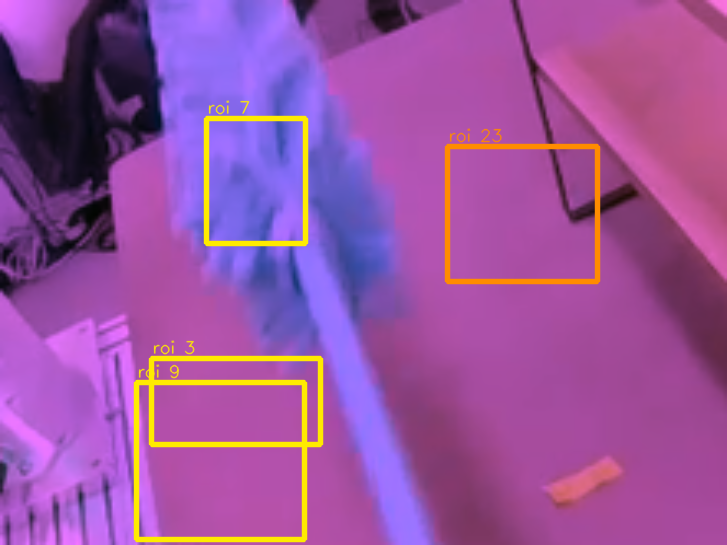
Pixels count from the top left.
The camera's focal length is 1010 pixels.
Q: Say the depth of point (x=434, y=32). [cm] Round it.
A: 109
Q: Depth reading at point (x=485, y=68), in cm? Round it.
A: 101
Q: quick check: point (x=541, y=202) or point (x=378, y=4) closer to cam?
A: point (x=541, y=202)
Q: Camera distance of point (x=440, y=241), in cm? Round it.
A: 86
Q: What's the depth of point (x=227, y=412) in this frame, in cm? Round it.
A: 80
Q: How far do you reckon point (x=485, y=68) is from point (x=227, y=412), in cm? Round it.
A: 45
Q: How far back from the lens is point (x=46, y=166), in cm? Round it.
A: 238
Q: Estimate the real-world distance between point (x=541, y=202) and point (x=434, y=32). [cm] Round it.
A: 32
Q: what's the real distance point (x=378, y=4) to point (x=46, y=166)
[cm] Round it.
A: 112
